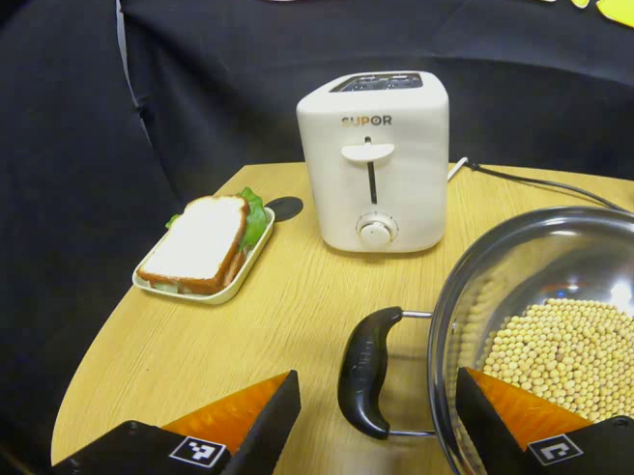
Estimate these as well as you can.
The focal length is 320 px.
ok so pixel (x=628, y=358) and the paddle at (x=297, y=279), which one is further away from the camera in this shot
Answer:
not in the image
